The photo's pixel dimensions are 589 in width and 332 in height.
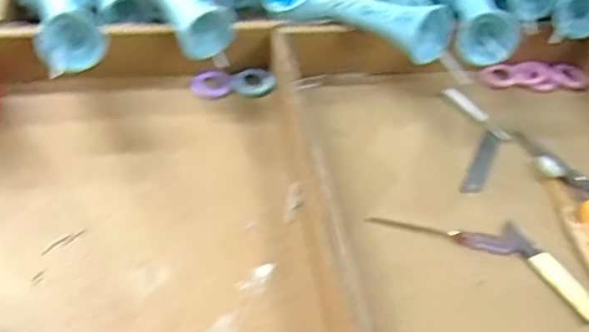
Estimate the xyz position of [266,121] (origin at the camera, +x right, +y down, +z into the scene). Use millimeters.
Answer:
(-26, -40, 586)

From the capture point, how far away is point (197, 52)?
1.868 ft

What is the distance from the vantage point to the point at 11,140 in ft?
1.836

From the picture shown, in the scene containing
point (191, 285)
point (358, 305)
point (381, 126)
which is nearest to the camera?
point (358, 305)

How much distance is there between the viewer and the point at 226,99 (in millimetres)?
605

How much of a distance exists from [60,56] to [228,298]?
24.0 centimetres

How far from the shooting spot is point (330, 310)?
0.454 meters

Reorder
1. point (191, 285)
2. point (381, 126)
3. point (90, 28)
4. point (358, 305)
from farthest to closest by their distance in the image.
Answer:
point (381, 126) > point (90, 28) > point (191, 285) > point (358, 305)

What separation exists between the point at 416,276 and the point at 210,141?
0.218m

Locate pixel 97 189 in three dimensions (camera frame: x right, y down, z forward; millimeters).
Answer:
(-164, 20, 520)

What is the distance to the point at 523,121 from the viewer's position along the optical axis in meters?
0.631

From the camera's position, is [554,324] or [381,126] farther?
[381,126]

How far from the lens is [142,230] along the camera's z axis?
1.613 ft

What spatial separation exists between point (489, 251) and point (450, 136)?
13.9cm

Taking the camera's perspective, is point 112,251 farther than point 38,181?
No

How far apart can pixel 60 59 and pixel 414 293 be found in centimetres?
33.7

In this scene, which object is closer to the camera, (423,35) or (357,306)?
(357,306)

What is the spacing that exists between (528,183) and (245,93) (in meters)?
0.276

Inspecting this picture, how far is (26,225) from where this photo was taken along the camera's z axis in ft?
1.598

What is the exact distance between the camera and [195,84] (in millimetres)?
616

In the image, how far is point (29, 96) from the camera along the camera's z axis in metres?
0.597

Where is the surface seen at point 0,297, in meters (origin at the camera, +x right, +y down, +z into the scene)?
(-0.209, 0.093, 0.437)

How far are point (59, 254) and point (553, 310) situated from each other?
381mm
